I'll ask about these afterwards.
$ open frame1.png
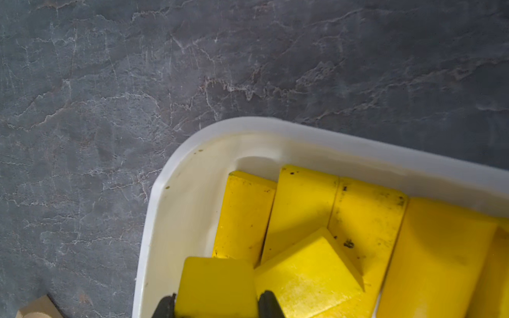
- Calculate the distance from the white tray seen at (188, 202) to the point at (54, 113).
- 18.6 cm
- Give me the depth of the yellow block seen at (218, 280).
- 9.0 cm
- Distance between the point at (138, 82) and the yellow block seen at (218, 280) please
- 16.2 cm
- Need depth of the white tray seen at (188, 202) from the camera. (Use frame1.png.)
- 14.6 cm
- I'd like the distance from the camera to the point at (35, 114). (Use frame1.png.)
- 23.3 cm
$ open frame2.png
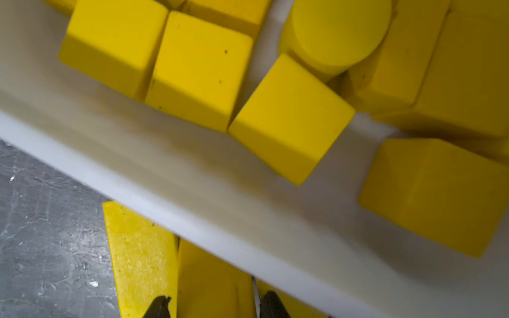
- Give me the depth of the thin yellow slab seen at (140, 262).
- 10.0 cm
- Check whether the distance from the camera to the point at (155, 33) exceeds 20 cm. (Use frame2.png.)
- No
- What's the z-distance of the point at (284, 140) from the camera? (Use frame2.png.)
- 8.9 cm
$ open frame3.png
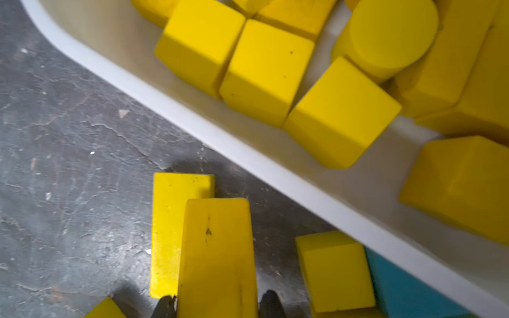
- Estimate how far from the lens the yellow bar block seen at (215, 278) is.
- 9.1 cm
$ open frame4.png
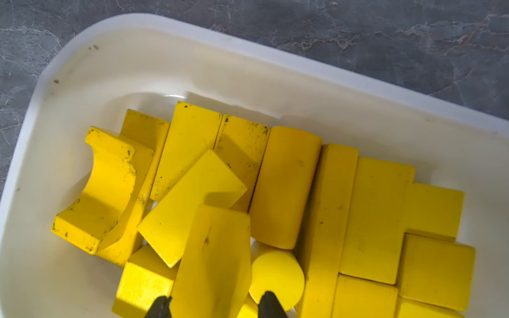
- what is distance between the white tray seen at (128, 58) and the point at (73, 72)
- 2.9 cm
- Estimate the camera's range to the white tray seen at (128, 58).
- 13.1 cm
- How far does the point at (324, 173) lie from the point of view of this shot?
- 14.6 cm
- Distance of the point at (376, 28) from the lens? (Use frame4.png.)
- 18.3 cm
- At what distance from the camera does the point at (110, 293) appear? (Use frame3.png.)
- 13.6 cm
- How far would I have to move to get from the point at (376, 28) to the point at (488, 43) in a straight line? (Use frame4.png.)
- 6.5 cm
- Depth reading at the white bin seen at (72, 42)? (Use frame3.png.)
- 7.4 cm
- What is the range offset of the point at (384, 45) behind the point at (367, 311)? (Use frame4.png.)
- 4.1 cm
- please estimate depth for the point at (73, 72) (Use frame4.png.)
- 12.0 cm
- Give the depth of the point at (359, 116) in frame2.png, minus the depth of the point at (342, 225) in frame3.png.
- 4.8 cm
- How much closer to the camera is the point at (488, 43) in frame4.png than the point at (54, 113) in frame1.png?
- 3.9 cm
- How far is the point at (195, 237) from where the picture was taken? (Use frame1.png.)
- 16.5 cm
